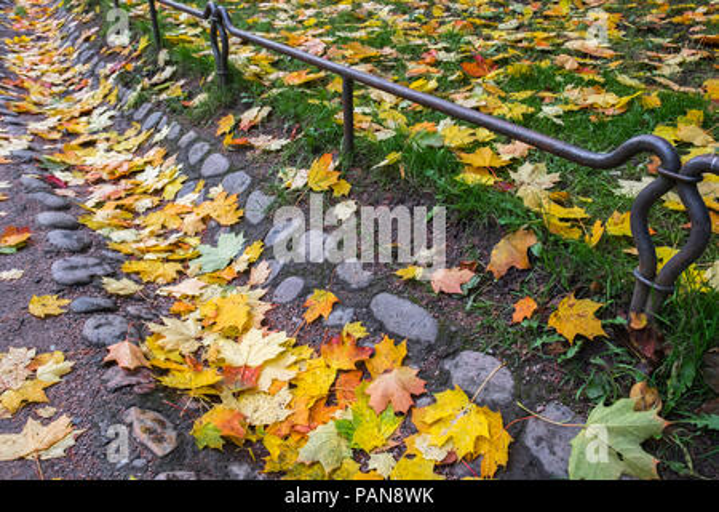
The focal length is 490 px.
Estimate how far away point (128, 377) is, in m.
1.706
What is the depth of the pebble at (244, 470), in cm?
148.5
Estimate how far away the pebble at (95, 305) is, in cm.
204.3
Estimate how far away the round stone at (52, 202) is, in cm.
285.0
